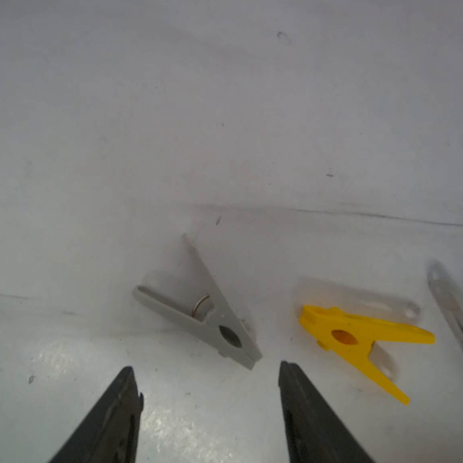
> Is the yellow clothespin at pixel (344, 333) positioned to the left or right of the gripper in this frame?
For the yellow clothespin at pixel (344, 333), it's right.
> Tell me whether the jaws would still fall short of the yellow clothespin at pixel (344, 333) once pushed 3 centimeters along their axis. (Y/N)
N
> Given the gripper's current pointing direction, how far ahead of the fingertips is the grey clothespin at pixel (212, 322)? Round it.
Still 1 inch.
